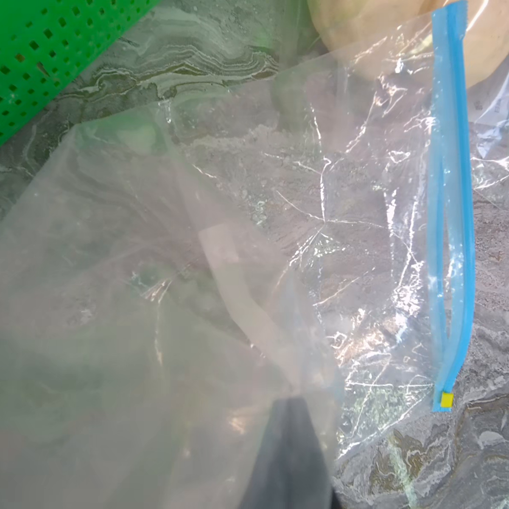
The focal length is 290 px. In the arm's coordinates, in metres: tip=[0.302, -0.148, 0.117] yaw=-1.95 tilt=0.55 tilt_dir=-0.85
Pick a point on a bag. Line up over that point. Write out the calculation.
Bag: at (194, 265)
Where the gripper would land: (249, 330)
Error right in the image ~ -0.036 m
Error up in the image ~ 0.043 m
Image right, in the arm's axes = (cos(yaw), sin(yaw)) = (cos(-1.95), sin(-1.95)) = (-0.370, -0.929)
Image up, in the arm's axes = (-sin(yaw), cos(yaw)) = (0.929, -0.370)
Move = error right * image right + error up * image up = -0.036 * (-0.370, -0.929) + 0.043 * (0.929, -0.370) = (0.053, 0.018) m
New position = tip + move = (0.302, -0.148) + (0.053, 0.018) = (0.355, -0.130) m
Length of the move = sqrt(0.053**2 + 0.018**2) = 0.056 m
Lined up to begin with (within 0.02 m)? 0.056 >= 0.02, so no
